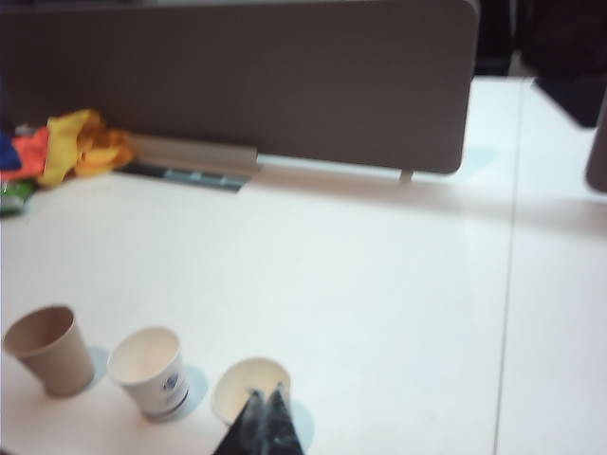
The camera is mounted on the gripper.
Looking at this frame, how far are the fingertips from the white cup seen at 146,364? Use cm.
41.6 centimetres
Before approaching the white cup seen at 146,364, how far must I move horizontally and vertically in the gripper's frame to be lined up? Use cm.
left by 16.9 centimetres and down by 28.5 centimetres
